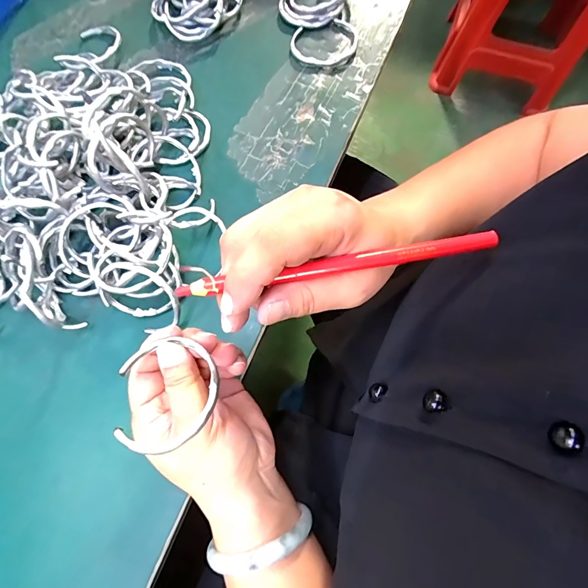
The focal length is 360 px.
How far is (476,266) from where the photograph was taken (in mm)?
198

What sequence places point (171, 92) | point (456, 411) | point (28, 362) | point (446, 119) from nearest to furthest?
point (456, 411) → point (28, 362) → point (171, 92) → point (446, 119)

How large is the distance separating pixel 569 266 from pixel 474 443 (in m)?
0.09

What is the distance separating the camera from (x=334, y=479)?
277mm

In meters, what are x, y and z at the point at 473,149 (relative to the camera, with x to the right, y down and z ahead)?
(0.146, -0.118, 0.293)

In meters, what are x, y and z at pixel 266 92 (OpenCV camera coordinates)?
(-0.027, -0.199, 0.356)

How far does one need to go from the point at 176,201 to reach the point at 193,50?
0.558ft

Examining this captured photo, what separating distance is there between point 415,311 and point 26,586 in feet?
1.10

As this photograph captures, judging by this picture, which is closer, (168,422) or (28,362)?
(168,422)

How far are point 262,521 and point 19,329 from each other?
0.838ft

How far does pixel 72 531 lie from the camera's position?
26.9 cm

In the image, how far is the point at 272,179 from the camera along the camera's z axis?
331 millimetres

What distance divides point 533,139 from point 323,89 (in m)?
0.19

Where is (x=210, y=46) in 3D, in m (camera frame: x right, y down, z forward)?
(-0.086, -0.254, 0.369)

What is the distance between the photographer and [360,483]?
197 millimetres

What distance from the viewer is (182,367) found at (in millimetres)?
215

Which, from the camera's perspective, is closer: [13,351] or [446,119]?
[13,351]

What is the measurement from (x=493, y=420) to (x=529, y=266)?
0.08m

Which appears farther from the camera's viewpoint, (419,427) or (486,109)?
(486,109)

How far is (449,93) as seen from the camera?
1.25 meters

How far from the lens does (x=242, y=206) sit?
0.33 meters

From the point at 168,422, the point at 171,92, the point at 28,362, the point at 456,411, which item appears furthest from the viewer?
the point at 171,92

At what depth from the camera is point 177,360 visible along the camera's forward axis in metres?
0.22
